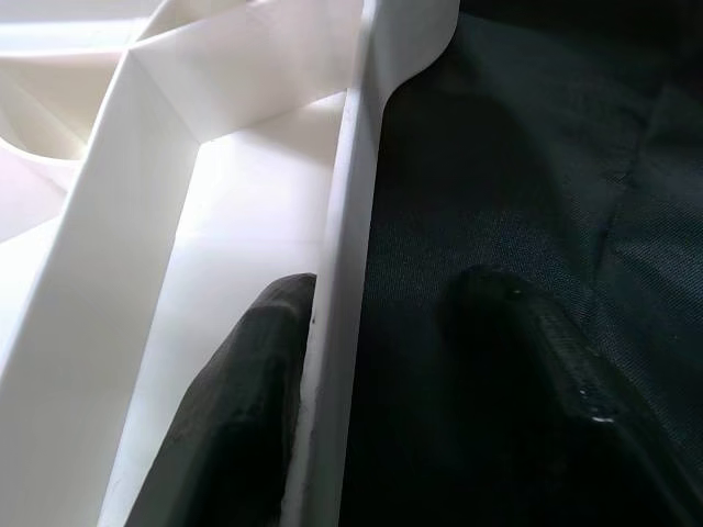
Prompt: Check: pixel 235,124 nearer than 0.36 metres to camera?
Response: yes

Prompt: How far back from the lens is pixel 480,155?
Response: about 0.121 metres

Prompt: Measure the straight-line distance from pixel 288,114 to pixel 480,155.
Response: about 0.060 metres

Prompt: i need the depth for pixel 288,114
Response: about 0.139 metres

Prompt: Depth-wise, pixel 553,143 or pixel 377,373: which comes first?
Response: pixel 377,373

